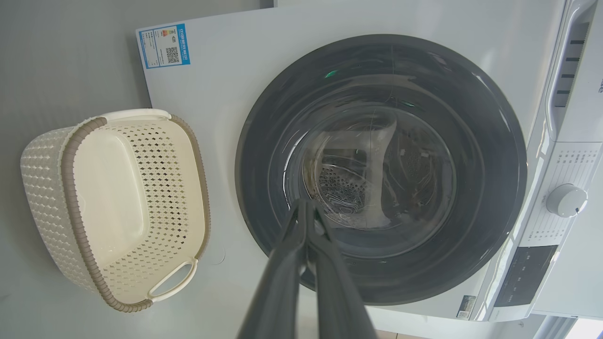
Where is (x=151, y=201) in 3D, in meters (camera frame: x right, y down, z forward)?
(-0.277, 0.069, 0.426)

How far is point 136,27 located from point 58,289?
409 millimetres

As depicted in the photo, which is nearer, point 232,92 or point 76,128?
point 76,128

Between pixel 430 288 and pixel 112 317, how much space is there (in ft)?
1.846

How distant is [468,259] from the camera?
0.356 metres

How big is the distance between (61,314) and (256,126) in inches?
15.77

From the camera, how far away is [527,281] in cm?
37.4

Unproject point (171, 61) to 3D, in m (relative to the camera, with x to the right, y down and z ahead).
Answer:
(-0.206, -0.163, 0.362)

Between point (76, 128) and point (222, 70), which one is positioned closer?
point (76, 128)

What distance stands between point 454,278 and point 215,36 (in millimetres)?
521

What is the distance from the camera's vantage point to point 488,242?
340 mm

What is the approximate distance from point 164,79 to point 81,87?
0.368 feet

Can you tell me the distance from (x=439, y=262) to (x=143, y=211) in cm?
52.2

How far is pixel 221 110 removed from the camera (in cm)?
38.4

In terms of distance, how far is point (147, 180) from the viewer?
422mm

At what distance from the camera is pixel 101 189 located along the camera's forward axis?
1.181 feet

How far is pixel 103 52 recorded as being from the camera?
1.146 ft

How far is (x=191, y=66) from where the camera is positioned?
0.358 metres

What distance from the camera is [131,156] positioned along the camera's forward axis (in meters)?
0.401

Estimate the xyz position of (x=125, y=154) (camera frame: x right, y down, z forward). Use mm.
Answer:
(-306, -18, 396)
